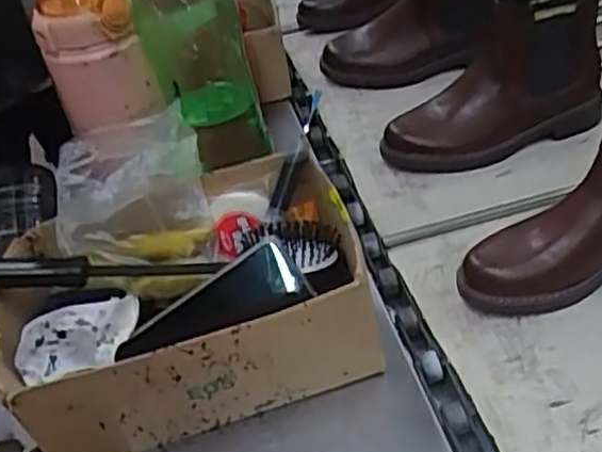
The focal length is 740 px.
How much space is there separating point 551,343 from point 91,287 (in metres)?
0.389

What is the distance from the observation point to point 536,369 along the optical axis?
612mm

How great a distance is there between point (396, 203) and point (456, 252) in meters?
0.119

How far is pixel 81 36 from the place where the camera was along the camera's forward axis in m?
0.645

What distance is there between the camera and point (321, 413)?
59.6 centimetres

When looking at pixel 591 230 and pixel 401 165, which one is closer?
pixel 591 230

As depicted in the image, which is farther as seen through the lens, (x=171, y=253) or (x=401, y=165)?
(x=401, y=165)

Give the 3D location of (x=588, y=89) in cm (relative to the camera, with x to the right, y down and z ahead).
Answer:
(33.2, -15.8, 82.9)

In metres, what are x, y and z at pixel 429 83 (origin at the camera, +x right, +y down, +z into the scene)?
(0.173, -0.191, 0.983)

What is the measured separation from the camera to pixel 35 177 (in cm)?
99.9

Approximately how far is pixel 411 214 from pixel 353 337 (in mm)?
265

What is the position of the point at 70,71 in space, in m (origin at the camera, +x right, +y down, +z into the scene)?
(-0.196, -0.132, 0.656)

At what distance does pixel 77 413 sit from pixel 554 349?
0.382 metres

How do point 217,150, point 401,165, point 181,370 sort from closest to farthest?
1. point 181,370
2. point 217,150
3. point 401,165

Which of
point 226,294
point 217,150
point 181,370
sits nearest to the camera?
point 181,370

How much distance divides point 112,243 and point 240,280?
0.381 feet

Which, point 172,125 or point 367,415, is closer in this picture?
point 367,415

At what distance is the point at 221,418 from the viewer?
0.589m

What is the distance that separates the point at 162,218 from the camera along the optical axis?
646 mm

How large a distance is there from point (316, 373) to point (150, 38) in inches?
12.76

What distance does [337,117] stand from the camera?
97.1 centimetres

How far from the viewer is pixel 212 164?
28.20 inches

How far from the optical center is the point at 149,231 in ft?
2.139
